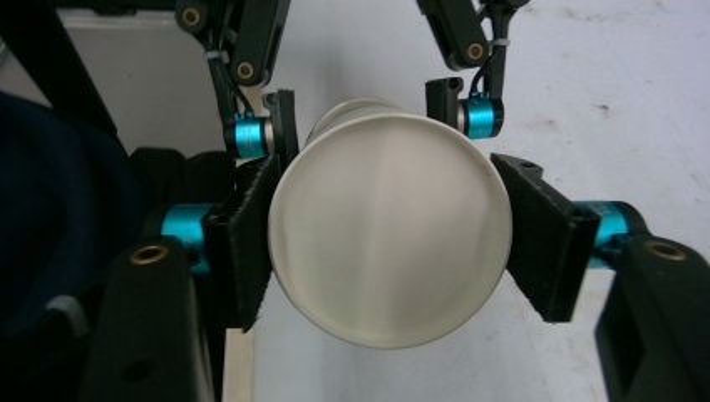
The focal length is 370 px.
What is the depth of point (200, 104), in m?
1.058
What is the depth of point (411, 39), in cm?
30.7
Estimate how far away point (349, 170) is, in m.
0.082
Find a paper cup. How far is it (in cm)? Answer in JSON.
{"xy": [391, 230], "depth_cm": 8.4}
